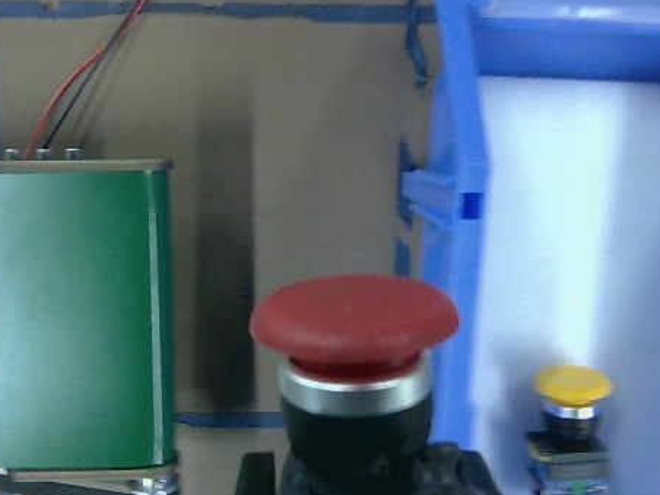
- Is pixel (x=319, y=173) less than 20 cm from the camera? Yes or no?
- no
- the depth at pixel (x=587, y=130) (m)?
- around 0.361 m
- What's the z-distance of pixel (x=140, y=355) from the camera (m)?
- around 0.336 m
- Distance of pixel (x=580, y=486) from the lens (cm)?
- around 36.0 cm
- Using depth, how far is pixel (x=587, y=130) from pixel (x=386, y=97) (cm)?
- around 11.0 cm
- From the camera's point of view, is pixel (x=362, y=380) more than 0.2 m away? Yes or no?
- no
